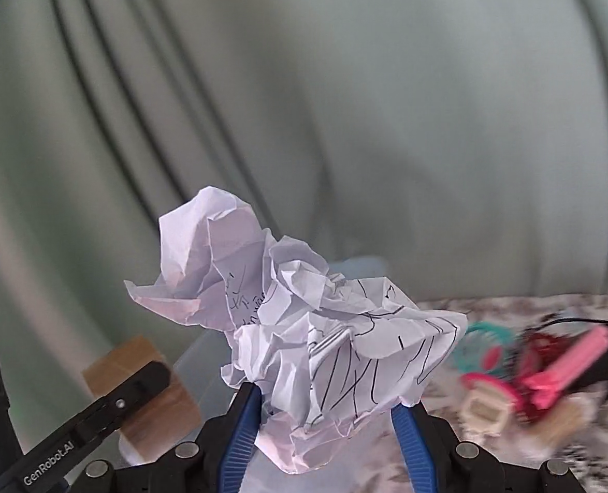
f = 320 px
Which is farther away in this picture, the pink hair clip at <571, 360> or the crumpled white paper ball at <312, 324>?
pink hair clip
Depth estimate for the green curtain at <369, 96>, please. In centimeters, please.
31.8
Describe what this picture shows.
A gripper with blue pads holds a crumpled piece of white paper with dark pen marks, with a pale green curtain behind it and a blurry group of small colourful items on a patterned surface to the right.
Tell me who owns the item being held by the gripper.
The photo gives no way to tell who owns it.
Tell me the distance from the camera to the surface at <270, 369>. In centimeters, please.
10.1
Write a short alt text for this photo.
A black and blue gripper holds a crumpled sheet of marked white paper in front of a grey-green curtain.
